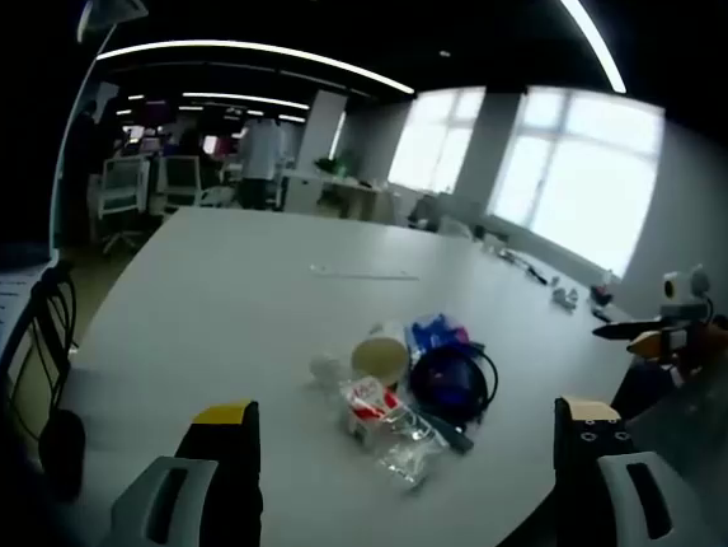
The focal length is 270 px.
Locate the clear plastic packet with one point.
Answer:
(375, 402)

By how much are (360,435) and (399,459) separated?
4.5 cm

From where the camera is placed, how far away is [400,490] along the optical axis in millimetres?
188

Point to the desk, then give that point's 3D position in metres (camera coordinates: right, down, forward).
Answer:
(245, 307), at (-0.195, 0.052, 0.410)

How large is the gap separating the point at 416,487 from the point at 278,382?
19.1 centimetres

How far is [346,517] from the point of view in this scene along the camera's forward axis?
155mm

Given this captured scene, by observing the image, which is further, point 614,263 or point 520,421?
point 614,263

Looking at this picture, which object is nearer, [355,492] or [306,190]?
[355,492]

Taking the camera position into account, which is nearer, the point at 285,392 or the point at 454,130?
the point at 285,392

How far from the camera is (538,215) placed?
228.4 cm

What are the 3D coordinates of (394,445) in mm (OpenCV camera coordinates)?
(23, 154, 205)

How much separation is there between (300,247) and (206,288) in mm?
334

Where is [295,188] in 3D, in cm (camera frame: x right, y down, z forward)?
(-81.8, -98.6, 298.9)

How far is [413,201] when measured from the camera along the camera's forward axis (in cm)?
386.3

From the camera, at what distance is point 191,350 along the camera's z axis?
0.287 m

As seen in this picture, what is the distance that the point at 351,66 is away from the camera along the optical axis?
3207 millimetres

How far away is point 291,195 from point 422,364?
9.861ft

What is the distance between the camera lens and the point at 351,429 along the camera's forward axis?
230 mm

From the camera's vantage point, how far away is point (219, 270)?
501mm
